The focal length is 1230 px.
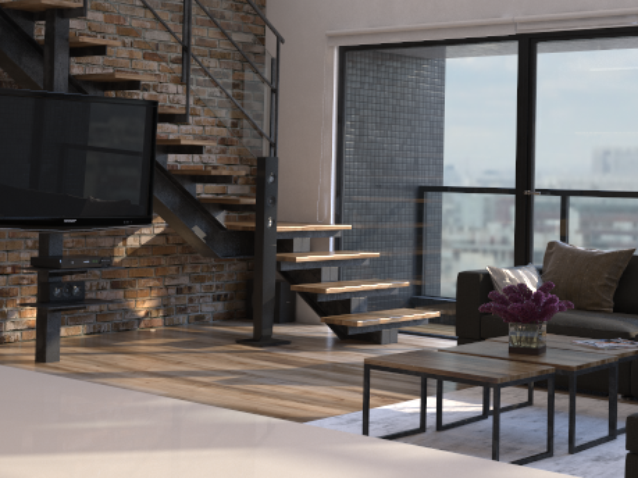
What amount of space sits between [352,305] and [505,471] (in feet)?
21.6

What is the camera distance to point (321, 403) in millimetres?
5965

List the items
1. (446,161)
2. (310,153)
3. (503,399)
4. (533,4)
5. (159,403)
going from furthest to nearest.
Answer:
(310,153)
(446,161)
(533,4)
(503,399)
(159,403)

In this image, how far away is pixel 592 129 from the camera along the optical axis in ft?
25.2

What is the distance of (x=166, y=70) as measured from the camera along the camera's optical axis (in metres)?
8.66

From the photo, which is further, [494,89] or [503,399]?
[494,89]

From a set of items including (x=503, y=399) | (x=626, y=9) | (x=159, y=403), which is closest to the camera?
(x=159, y=403)

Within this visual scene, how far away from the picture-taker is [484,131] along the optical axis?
8.18m

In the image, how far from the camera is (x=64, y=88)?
7.02 metres

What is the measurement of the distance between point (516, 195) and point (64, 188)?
293 centimetres

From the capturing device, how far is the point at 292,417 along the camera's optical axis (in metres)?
5.61

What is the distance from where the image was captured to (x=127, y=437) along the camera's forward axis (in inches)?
71.0

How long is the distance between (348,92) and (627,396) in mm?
3546

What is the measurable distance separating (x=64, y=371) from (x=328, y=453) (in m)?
5.25

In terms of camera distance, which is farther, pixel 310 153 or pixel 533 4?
pixel 310 153

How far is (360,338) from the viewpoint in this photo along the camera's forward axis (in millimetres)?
8258

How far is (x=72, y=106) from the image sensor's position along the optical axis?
22.6ft

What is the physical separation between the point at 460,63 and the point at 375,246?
4.80 ft

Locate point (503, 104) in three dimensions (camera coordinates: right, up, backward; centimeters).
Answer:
(122, 89, -808)

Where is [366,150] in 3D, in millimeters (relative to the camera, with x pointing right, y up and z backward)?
(342, 638, -8853)

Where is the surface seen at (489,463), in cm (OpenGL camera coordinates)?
(23, -30, -168)

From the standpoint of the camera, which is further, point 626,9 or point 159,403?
point 626,9

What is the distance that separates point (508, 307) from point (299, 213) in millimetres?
4200
